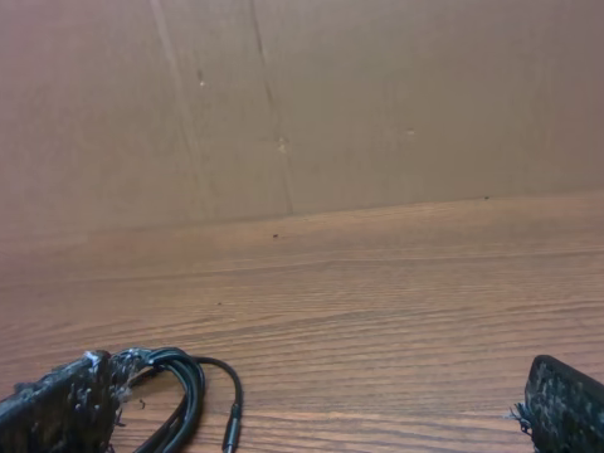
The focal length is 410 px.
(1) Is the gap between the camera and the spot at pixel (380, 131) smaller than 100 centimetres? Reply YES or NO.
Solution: YES
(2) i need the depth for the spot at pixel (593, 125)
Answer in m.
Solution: about 0.518 metres
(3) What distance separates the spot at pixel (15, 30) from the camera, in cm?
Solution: about 63.0 centimetres
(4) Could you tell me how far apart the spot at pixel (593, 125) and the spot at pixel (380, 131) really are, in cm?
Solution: about 28.4 centimetres
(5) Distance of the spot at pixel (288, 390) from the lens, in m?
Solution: about 0.334 metres
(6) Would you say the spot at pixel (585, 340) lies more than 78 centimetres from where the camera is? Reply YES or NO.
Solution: NO
